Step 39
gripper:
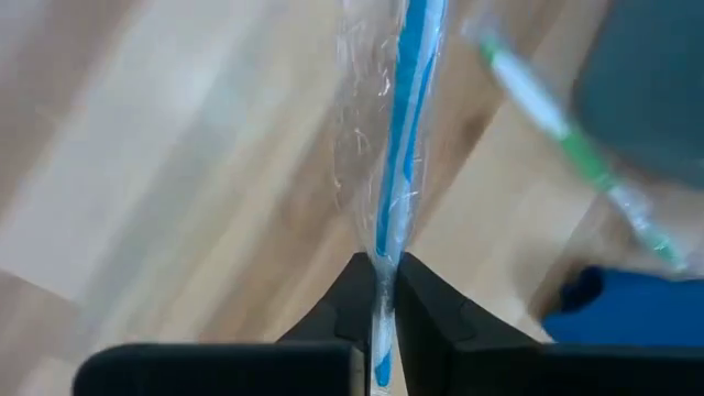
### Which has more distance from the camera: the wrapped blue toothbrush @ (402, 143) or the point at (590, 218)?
The point at (590, 218), by depth.

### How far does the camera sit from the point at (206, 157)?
Roughly 17.1 centimeters.

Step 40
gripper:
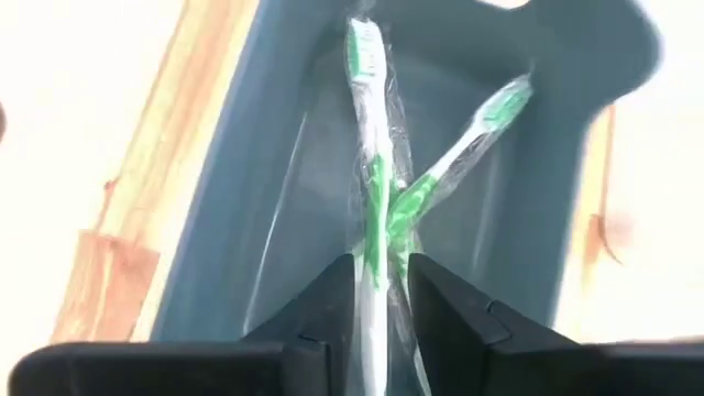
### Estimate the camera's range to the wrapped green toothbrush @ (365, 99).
Estimated at 16.4 centimeters.

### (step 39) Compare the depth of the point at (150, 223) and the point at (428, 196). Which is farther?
Farther: the point at (428, 196)

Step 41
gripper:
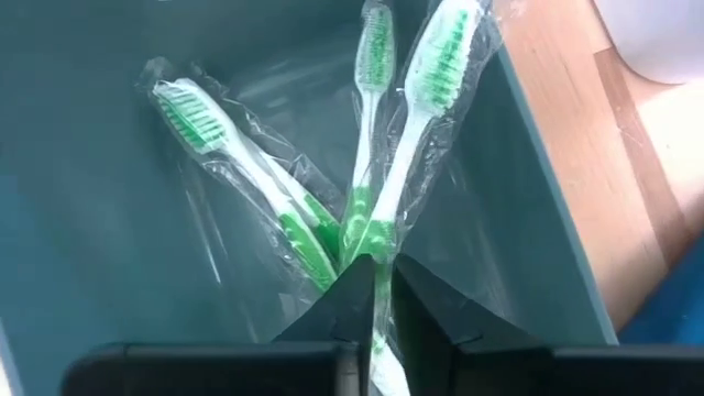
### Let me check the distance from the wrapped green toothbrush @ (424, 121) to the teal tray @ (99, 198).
~10.3 centimeters

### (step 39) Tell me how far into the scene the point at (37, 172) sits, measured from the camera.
It's 15.7 centimeters away.

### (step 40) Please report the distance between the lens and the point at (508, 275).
Its depth is about 17.2 centimeters.

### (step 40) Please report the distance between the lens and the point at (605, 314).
The depth is 20.3 centimeters.

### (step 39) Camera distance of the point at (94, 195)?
I'd estimate 16.3 centimeters.

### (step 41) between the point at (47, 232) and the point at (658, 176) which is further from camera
Farther: the point at (658, 176)

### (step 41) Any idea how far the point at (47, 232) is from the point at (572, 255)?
Just about 14.3 centimeters.

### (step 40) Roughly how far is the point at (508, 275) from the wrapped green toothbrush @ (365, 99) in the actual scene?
roughly 10.9 centimeters

